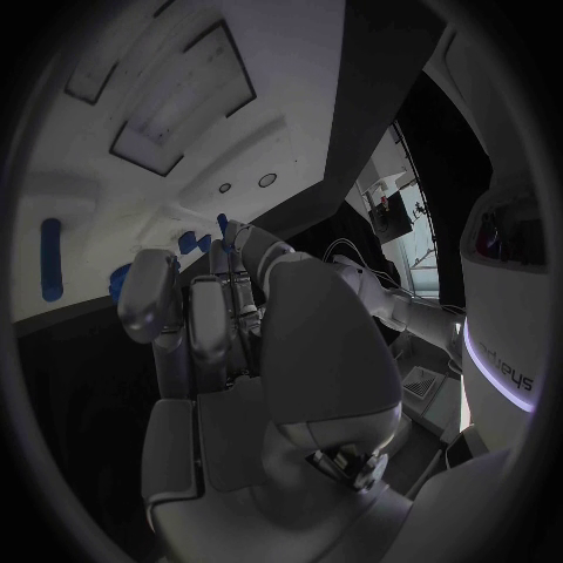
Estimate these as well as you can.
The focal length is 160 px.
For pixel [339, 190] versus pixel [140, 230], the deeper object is pixel [339, 190].
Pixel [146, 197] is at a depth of 10 centimeters.
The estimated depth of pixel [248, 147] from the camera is 11 centimeters.
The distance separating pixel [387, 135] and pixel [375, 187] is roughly 49 centimeters.
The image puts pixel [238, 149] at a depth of 11 centimeters.
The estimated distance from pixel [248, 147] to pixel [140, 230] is 12 centimeters.
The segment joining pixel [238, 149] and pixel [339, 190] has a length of 32 centimeters.
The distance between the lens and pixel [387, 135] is 112 centimeters.
